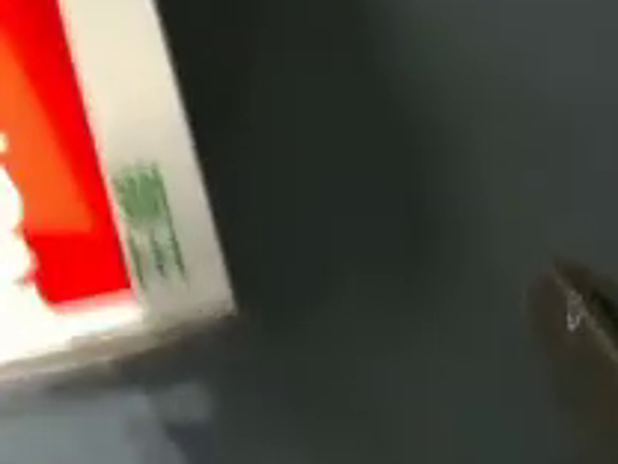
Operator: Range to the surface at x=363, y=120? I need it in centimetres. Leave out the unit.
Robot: 20.5
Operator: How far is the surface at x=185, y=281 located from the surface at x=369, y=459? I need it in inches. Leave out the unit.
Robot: 3.1
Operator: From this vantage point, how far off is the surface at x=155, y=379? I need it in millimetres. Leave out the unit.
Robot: 174
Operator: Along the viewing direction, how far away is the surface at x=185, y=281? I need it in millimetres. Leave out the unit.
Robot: 123
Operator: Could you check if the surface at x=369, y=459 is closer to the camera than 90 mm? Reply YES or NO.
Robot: NO
